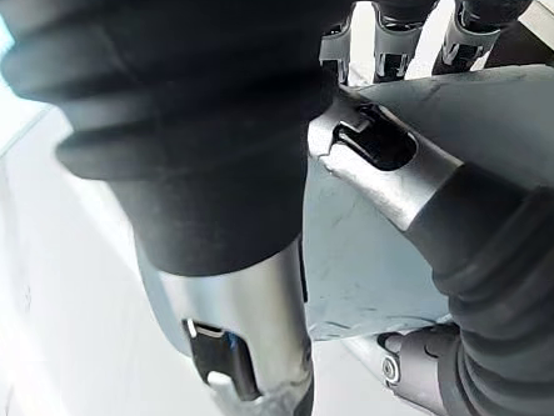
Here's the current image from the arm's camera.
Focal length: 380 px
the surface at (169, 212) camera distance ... 2.4 inches
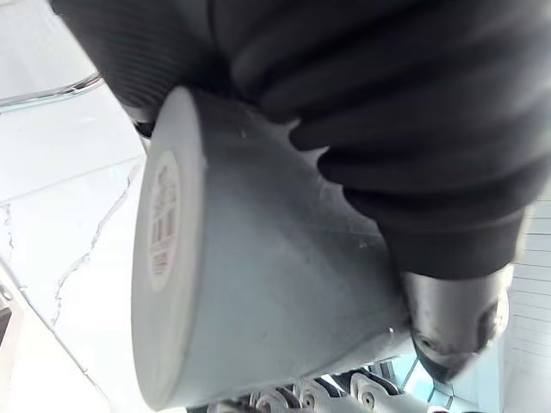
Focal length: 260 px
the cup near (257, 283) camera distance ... 2.6 inches
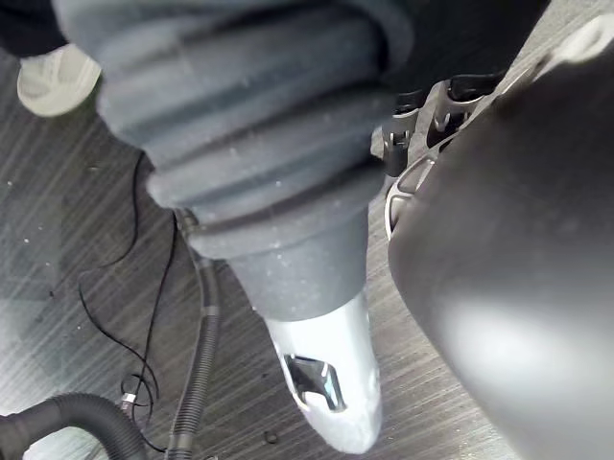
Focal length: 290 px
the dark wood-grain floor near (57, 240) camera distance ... 31.3 inches
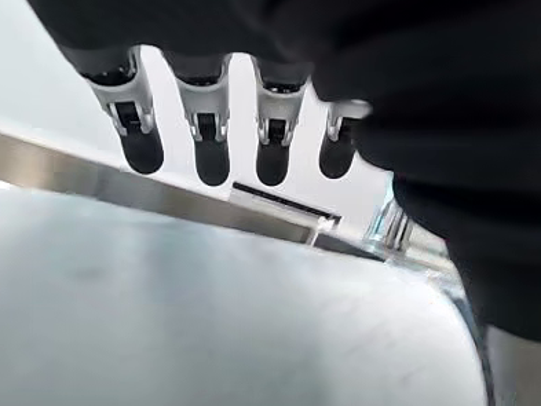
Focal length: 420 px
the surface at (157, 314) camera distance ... 3.0 inches
